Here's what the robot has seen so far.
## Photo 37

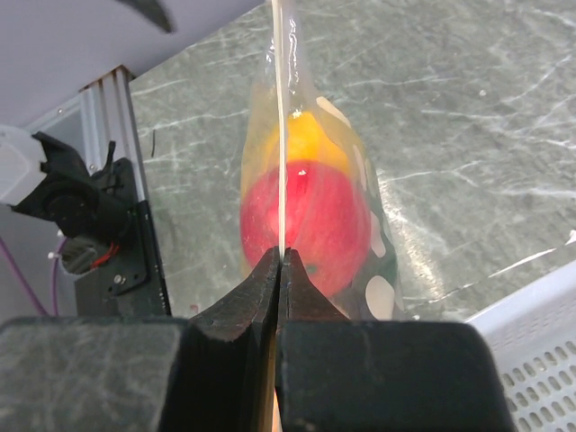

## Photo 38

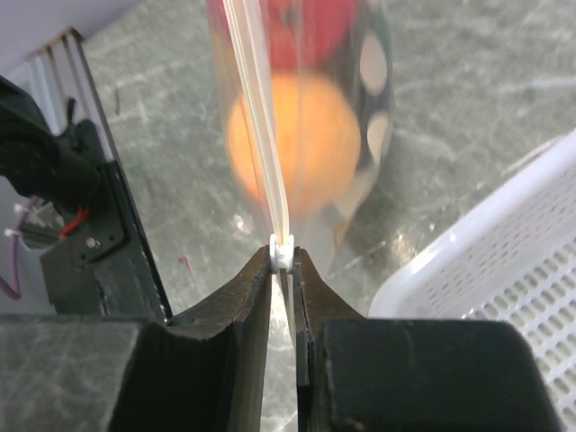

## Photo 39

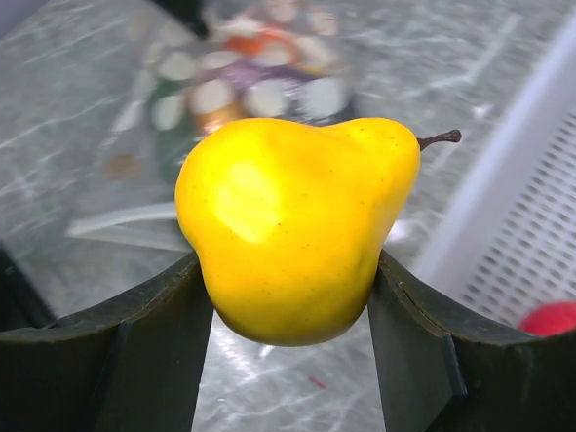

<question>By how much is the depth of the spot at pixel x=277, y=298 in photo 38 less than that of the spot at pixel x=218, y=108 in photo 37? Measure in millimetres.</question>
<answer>180</answer>
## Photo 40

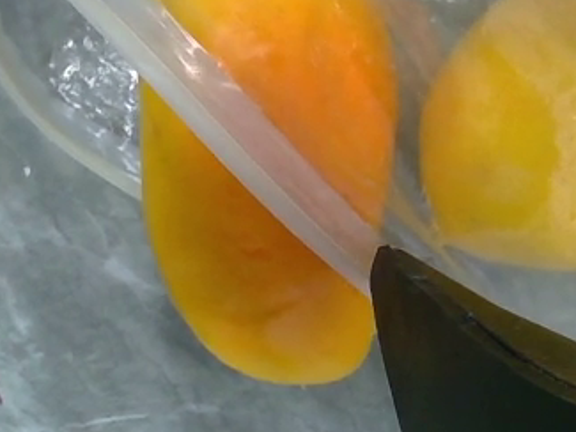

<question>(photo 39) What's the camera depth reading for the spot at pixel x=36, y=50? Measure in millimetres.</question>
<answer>471</answer>
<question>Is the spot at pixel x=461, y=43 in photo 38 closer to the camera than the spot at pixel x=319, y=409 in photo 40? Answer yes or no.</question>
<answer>no</answer>
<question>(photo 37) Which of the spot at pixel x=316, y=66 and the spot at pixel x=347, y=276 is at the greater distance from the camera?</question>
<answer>spot at pixel x=316, y=66</answer>
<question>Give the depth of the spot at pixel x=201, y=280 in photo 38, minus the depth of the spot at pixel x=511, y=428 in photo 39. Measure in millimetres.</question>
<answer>303</answer>
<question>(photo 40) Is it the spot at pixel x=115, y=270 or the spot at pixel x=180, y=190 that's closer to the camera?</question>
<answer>spot at pixel x=180, y=190</answer>
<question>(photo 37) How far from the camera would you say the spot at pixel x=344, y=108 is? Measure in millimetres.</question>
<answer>440</answer>
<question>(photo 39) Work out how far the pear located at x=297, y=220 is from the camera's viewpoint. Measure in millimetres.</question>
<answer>103</answer>
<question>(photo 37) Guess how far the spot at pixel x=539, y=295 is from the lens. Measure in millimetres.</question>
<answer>222</answer>
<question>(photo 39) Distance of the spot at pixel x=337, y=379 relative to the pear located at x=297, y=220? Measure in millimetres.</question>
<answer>248</answer>
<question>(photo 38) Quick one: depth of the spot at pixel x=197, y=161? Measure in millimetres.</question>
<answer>404</answer>
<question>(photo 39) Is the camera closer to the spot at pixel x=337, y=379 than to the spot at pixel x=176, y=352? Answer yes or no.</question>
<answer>no</answer>
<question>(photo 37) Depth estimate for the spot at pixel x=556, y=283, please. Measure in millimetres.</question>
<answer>221</answer>
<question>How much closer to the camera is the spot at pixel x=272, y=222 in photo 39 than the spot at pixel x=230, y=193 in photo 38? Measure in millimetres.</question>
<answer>275</answer>
